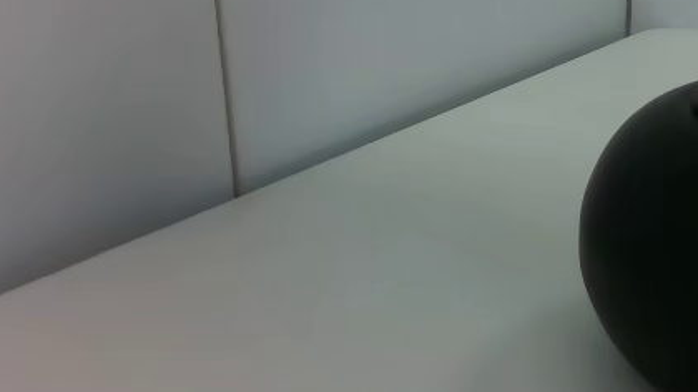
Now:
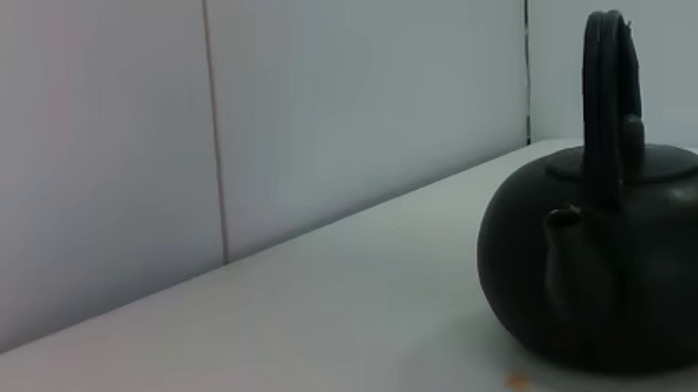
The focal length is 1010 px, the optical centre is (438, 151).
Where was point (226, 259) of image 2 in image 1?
[236, 190]
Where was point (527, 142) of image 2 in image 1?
[626, 31]
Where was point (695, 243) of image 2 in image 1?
out of view
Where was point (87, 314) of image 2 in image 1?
[32, 275]
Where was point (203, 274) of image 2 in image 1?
[198, 216]
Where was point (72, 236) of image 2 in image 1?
[3, 171]
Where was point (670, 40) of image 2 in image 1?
out of view
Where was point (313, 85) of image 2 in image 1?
out of view
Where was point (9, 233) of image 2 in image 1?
out of view
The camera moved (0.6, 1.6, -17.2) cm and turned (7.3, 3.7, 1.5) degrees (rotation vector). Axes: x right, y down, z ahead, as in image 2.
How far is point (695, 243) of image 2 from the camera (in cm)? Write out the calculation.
Match in image 1: out of view, so can't triangulate
Estimated depth ≈ 42.1 cm
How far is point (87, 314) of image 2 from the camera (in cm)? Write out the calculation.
Match in image 1: (32, 275)
Lens distortion: small
Corrected for the turn = (32, 275) rotated by (-7.3, -3.7, -1.5) degrees = (-52, 426)
Parallax in x = -52 - 87 = -139 px
Pixels from centre = -52 - 438 = -490 px
Depth = (focal length * move right - pixels from centre * move ahead) / parallax = (1010 * 0.6 - (-490) * (-17.2)) / (-139) = (606 - 8428) / (-139) = -7822 / (-139) = 56.3 cm
